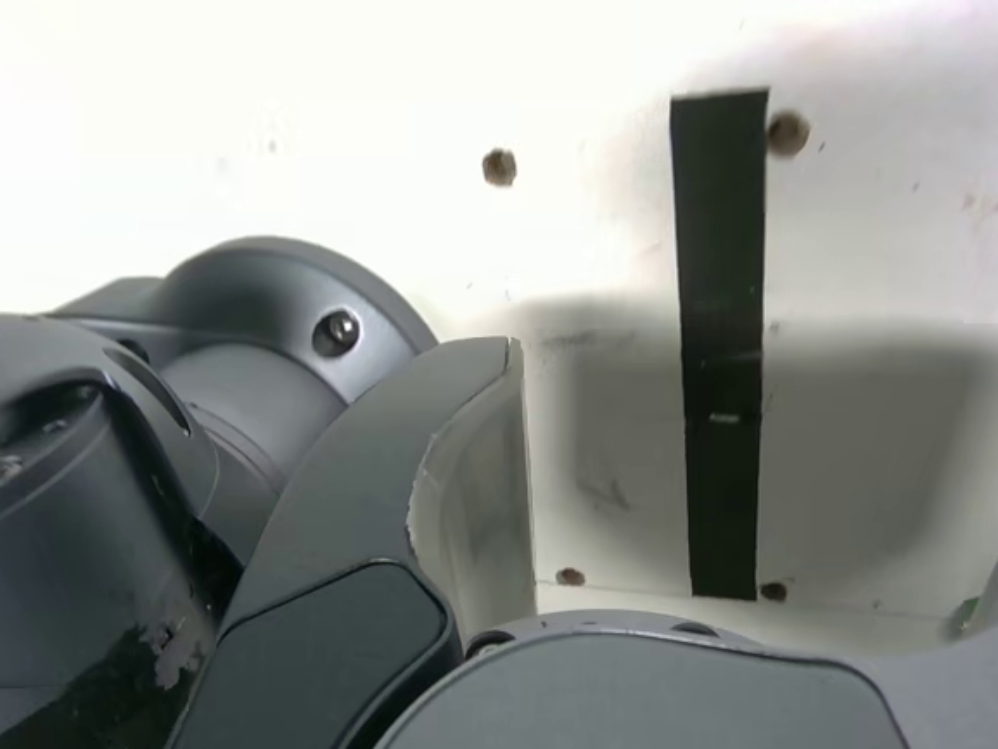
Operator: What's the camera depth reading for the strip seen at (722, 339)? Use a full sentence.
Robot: The strip seen at (722, 339) is at a depth of 170 mm.
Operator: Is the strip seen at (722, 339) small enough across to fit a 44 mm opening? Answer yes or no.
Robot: Yes
